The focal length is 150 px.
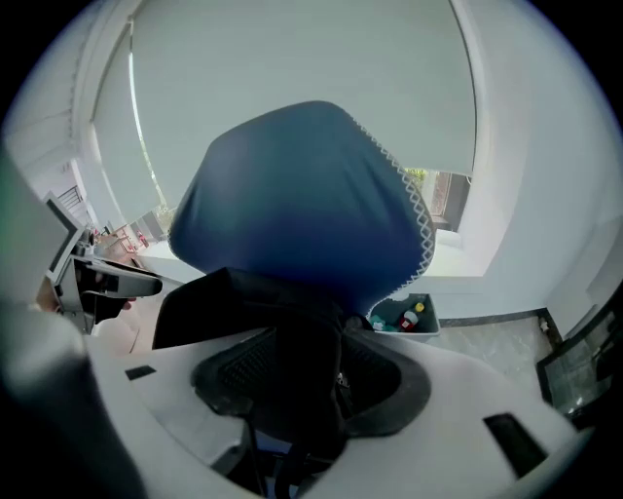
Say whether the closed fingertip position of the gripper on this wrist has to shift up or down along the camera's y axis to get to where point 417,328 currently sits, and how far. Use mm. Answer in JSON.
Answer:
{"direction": "down", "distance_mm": 254}

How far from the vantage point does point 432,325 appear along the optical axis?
1.248ft

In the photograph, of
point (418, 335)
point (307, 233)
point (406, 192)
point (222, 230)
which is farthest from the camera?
point (418, 335)

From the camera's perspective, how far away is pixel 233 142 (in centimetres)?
18.7

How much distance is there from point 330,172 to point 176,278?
1516mm

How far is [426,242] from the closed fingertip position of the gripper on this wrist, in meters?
0.143

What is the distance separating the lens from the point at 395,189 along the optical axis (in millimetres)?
128

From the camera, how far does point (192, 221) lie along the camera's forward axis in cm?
25.3

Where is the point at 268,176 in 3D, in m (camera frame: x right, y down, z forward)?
(-0.059, -0.105, 0.181)

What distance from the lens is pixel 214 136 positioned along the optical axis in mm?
471

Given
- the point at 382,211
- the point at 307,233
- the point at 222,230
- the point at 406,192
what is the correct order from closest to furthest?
the point at 406,192 < the point at 382,211 < the point at 307,233 < the point at 222,230

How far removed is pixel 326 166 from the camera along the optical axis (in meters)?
0.153

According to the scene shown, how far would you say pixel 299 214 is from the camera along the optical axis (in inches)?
7.07

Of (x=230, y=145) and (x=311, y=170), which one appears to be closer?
(x=311, y=170)

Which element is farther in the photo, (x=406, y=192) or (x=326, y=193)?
(x=326, y=193)

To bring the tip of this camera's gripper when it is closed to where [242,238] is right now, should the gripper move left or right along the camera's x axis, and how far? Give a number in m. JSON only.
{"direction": "left", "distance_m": 0.102}

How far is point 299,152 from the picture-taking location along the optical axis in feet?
0.521

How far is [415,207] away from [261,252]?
20.3cm

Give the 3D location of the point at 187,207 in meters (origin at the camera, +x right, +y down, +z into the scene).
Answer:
(-0.261, -0.099, 0.247)

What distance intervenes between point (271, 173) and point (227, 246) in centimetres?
14.4

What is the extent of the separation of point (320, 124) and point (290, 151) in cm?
5.0

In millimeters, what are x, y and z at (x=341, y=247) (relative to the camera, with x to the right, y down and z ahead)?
(35, -9, 172)

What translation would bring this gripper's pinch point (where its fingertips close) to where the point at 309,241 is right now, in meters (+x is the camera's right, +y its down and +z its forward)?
(0.004, -0.069, 0.077)

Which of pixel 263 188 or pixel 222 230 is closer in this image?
pixel 263 188

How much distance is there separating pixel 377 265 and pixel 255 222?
17.4 cm

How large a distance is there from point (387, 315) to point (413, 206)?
1.906 ft

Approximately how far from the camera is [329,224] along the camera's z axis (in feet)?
0.557
